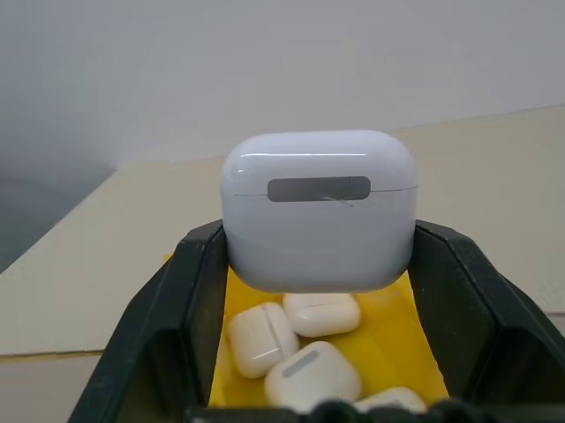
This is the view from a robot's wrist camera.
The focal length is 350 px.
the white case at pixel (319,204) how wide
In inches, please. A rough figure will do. The white case at pixel (319,204): about 2 inches.
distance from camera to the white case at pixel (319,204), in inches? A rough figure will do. Close to 3 inches.
